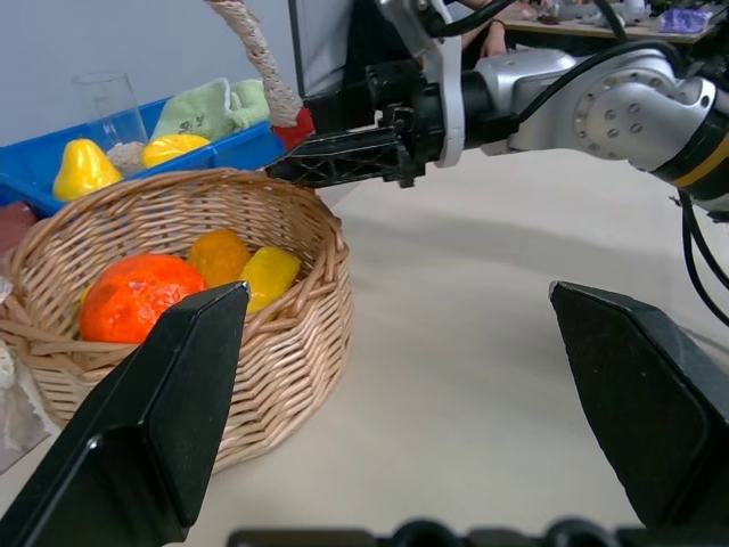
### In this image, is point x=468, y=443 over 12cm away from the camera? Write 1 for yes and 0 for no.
1

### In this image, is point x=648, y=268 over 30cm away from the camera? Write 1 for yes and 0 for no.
1

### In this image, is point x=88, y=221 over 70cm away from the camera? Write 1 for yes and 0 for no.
0

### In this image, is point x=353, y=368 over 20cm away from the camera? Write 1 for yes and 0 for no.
1

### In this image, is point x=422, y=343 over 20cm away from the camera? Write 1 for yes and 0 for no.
1

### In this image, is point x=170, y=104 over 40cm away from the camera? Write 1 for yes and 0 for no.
1

